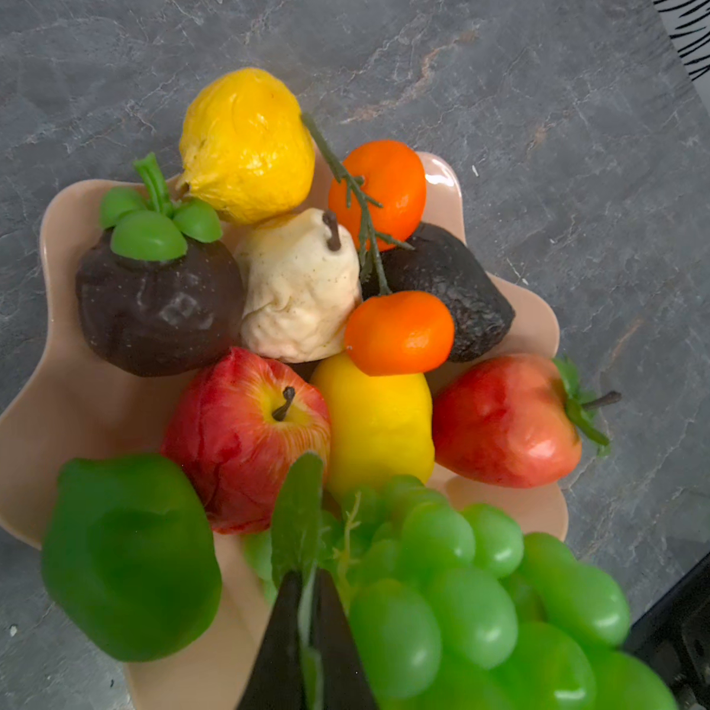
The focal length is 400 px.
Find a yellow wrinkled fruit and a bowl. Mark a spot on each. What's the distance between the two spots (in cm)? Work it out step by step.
Yellow wrinkled fruit: at (247, 151), depth: about 14.7 cm
Bowl: at (85, 410), depth: about 16.1 cm
Difference in the image plane: about 11.3 cm
Depth difference = 16.1 - 14.7 = 1.4 cm
Distance = sqrt(difference in the image plane^2 + depth difference^2) = sqrt(11.3^2 + 1.4^2) = 11.4 cm
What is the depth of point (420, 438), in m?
0.18
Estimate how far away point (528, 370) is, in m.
0.18
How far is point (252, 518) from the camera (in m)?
0.16
